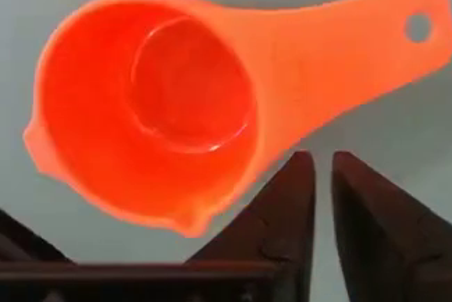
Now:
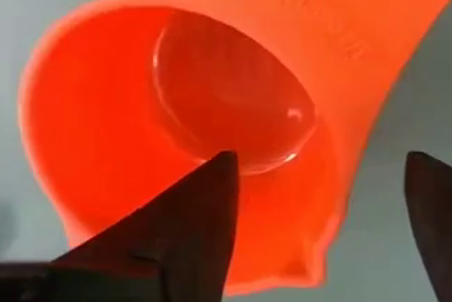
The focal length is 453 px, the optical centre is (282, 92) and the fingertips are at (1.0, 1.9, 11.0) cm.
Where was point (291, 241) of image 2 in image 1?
[188, 202]
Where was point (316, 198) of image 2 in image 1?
[220, 181]
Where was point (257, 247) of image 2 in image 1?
[165, 196]
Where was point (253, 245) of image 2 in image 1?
[159, 195]
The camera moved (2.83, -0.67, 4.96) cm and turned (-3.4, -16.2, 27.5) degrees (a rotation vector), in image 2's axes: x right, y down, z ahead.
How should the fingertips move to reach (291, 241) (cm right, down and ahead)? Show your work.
Match in image 1: (188, 202)
Lens distortion: small
Corrected for the turn = (188, 202) rotated by (3.4, 16.2, -27.5) degrees = (367, 175)
Disparity in x = 367 - 291 = 76 px
Pixels from centre = 367 - 282 = 85 px
Depth = (focal length · move right - pixels from centre · move ahead) / disparity = (453 · 2.83 - 85 · 4.96) / 76 = (1281.99 - 421.6) / 76 = 860.39 / 76 = 11.3 cm
Right of the camera = (x - centre x) · depth / focal length = (291 - 282) · 11.3 / 453 = 0.2 cm
Down from the camera = (y - centre y) · depth / focal length = (241 - 92) · 11.3 / 453 = 3.7 cm
Offset = (right, down, depth) - fingertips = (0.2, 3.7, 11.3) - (1.0, 1.9, 11.0) = (-0.8, 1.8, 0.3) cm
Between the fingers? no
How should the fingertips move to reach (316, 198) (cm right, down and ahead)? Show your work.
Match in image 1: (220, 181)
Lens distortion: small
Corrected for the turn = (220, 181) rotated by (3.4, 16.2, -27.5) degrees = (386, 143)
Disparity in x = 386 - 316 = 70 px
Pixels from centre = 386 - 282 = 104 px
Depth = (focal length · move right - pixels from centre · move ahead) / disparity = (453 · 2.83 - 104 · 4.96) / 70 = (1281.99 - 515.84) / 70 = 766.15 / 70 = 10.9 cm
Right of the camera = (x - centre x) · depth / focal length = (316 - 282) · 10.9 / 453 = 0.8 cm
Down from the camera = (y - centre y) · depth / focal length = (198 - 92) · 10.9 / 453 = 2.6 cm
Offset = (right, down, depth) - fingertips = (0.8, 2.6, 10.9) - (1.0, 1.9, 11.0) = (-0.2, 0.7, -0.1) cm
Between the fingers? yes
